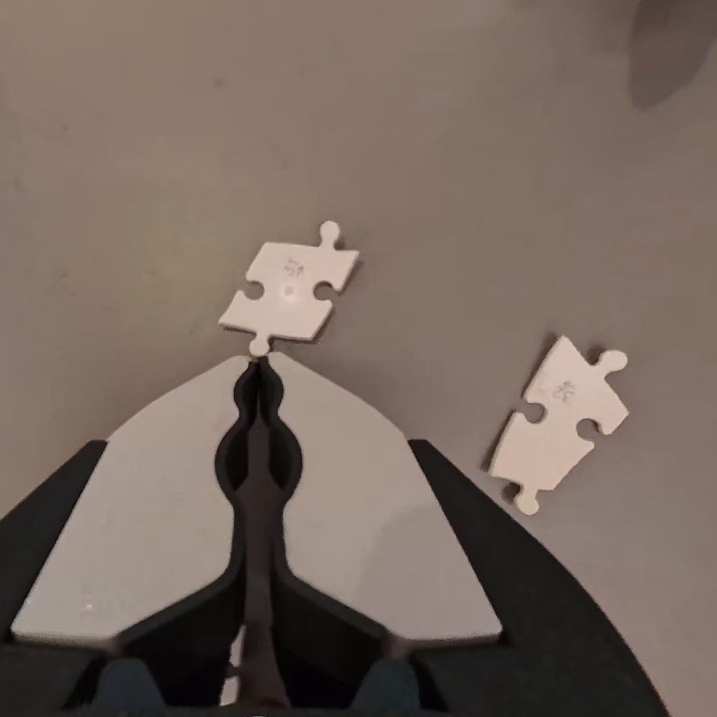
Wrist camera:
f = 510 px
Operator: Find the real distance, not the image one, between the spot at (359, 680) and the grey desk seen at (380, 86). In inches, please. Roughly is fine. Return JSON.
Robot: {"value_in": 6}
Operator: What's the camera's distance to the spot at (665, 228), in inches? Roughly is fine. Return JSON.
Robot: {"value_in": 6}
Operator: Looking at this photo, is the spot at (630, 518) farther from the camera than the spot at (359, 680)? Return JSON.
Robot: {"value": true}
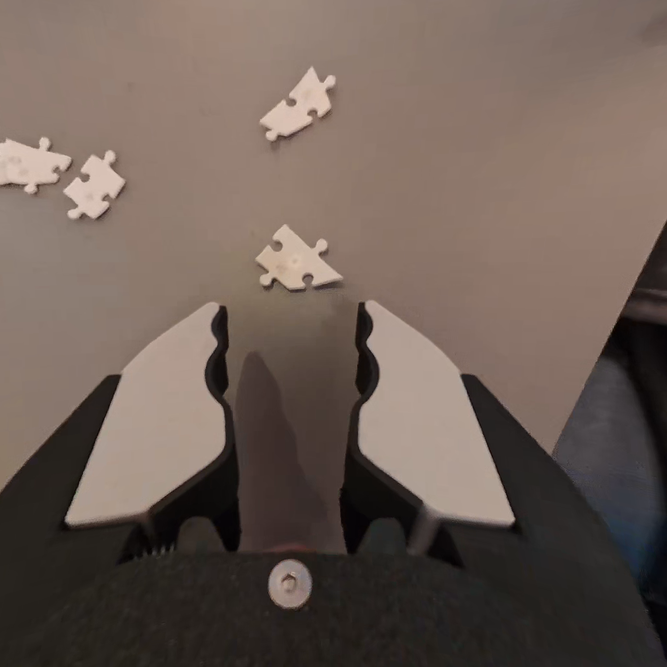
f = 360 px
Operator: Find the real distance, not the image one, between the table seen at (448, 97) and the spot at (655, 649). In inches, please. Roughly is fine. Return JSON.
Robot: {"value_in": 8}
Operator: What's the camera's distance to the table seen at (448, 97), in inches? Roughly is fine. Return JSON.
Robot: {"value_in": 7}
Operator: Looking at this photo, is the spot at (275, 95) farther from the camera than the spot at (464, 470)? Return JSON.
Robot: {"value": true}
